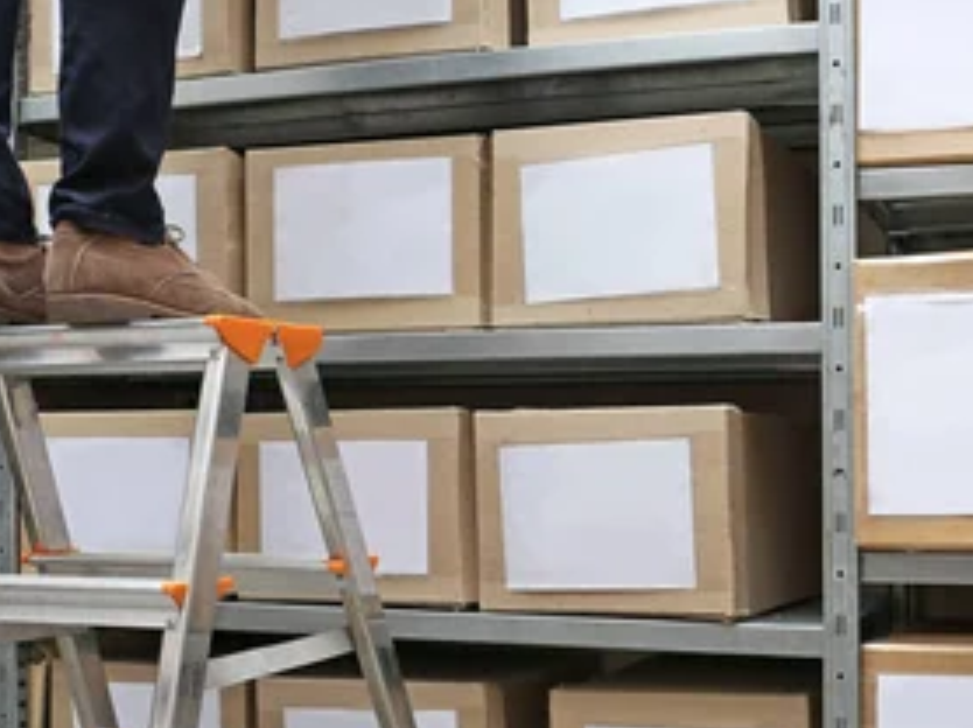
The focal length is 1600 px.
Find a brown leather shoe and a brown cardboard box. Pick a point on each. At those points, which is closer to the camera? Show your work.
Brown leather shoe: pixel (127, 281), depth ~ 173.6 cm
Brown cardboard box: pixel (645, 512), depth ~ 219.6 cm
Comparison: 173.6 < 219.6
Closer: brown leather shoe
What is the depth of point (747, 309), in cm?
215.5
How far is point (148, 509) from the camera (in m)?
2.425
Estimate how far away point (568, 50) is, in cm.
219.9
